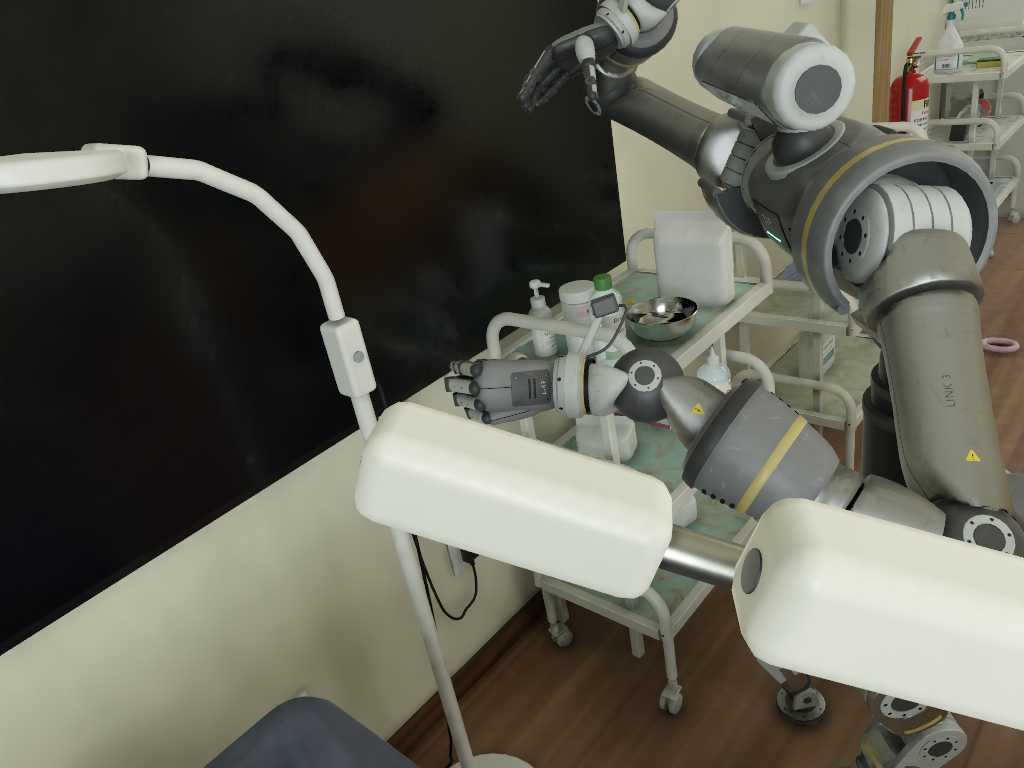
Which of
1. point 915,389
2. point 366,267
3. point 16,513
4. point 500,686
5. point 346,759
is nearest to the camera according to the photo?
point 915,389

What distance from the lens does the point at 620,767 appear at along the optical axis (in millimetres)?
1597

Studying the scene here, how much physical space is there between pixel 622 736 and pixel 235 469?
1.000m

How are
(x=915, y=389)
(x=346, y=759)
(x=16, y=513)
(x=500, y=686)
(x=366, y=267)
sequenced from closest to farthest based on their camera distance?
(x=915, y=389)
(x=346, y=759)
(x=16, y=513)
(x=366, y=267)
(x=500, y=686)

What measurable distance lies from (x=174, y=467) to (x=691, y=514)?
1.188 metres

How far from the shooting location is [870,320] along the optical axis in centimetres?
80.3

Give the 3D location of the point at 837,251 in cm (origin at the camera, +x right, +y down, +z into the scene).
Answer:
(35.5, -14.4, 86.2)

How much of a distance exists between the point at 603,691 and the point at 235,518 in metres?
0.936

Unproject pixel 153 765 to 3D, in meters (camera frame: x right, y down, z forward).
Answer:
(-0.573, 0.610, 1.265)

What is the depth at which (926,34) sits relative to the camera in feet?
11.550

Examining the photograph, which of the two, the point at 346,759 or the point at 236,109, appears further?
the point at 236,109

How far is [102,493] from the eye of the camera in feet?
3.503

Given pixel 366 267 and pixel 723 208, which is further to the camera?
pixel 366 267

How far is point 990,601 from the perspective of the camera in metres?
0.281

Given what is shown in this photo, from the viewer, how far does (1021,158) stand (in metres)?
3.744

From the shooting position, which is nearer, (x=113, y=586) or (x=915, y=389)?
(x=915, y=389)

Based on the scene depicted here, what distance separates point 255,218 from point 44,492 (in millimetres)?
467

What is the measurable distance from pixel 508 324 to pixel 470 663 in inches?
32.85

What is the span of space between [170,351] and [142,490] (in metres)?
0.199

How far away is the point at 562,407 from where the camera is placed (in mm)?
768

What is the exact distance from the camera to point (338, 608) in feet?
4.928

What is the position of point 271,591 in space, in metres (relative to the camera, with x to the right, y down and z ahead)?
(-0.419, 0.361, 1.378)

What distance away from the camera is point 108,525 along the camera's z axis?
1.082 m
